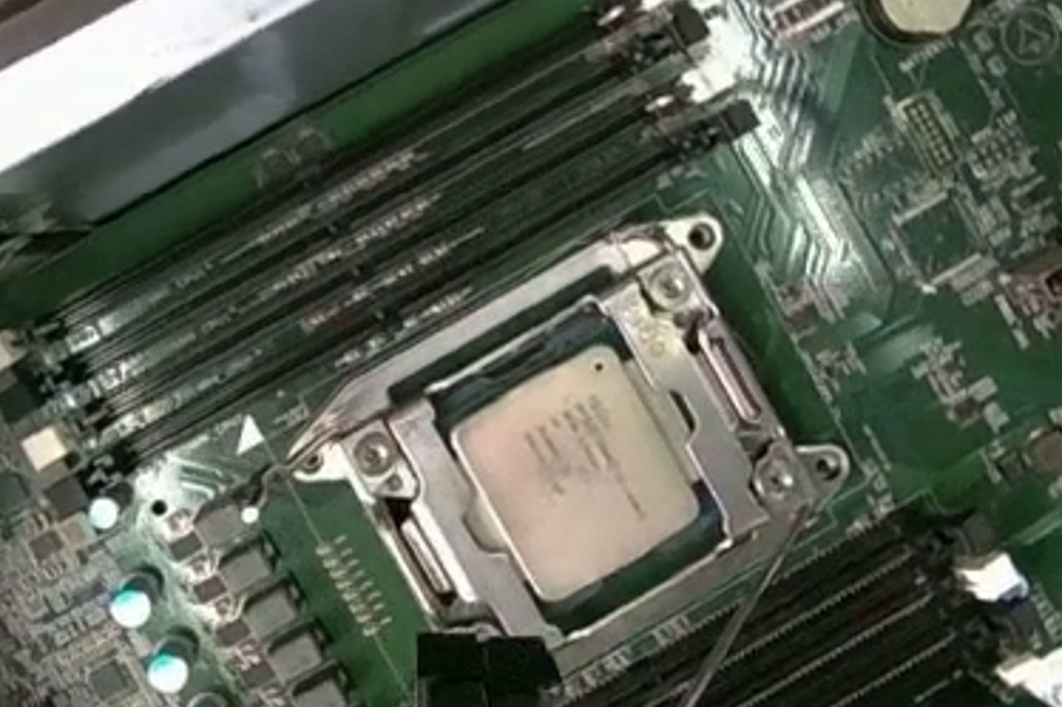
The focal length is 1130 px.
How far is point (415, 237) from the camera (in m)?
0.233
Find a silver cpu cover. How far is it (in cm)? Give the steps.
Pixel: (515, 503)
Opposite edges: (402, 563), (745, 367)
Size in pixels = √((745 − 402)² + (563 − 367)²) = 395 px
True size ≈ 8.1 cm
Distance from the camera = focal length × true size ÷ size in pixels = 1130 × 8.1 ÷ 395 = 23.2 cm
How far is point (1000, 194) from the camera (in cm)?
24.1
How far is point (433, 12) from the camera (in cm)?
21.1
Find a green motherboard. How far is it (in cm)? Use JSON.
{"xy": [66, 569], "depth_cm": 23.1}
